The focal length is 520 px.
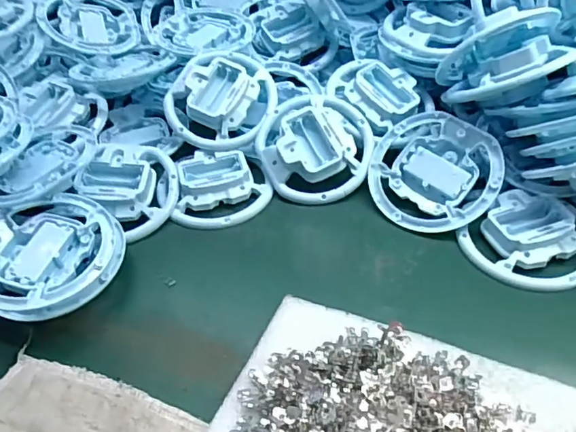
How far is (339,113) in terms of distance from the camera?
47.4cm

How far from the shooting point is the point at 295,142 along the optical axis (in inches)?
17.96

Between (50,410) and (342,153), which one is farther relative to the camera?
(342,153)

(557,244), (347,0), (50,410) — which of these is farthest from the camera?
(347,0)

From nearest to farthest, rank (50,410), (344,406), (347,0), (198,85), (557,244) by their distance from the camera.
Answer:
(344,406)
(50,410)
(557,244)
(198,85)
(347,0)

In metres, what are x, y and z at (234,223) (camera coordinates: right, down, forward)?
(-0.046, 0.006, 0.444)

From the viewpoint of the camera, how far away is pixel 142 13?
612 millimetres

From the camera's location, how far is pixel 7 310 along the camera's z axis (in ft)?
1.159

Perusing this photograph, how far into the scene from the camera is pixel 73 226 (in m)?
0.407

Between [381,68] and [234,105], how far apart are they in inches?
5.74

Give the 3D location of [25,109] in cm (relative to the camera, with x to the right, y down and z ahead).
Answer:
(-24.8, -10.0, 49.5)

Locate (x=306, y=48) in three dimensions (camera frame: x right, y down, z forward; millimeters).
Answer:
(19, -181, 567)

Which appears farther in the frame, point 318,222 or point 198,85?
point 198,85

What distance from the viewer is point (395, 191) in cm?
44.6

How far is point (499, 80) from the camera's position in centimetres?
41.2

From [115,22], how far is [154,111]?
0.133m

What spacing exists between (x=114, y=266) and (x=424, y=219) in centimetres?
24.5

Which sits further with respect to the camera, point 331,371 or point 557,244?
point 557,244

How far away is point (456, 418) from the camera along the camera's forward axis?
29.4 centimetres

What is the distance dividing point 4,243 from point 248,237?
18.7 centimetres

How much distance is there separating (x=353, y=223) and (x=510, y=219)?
12.2cm

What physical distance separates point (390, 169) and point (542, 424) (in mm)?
228

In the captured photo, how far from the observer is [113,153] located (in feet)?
1.493
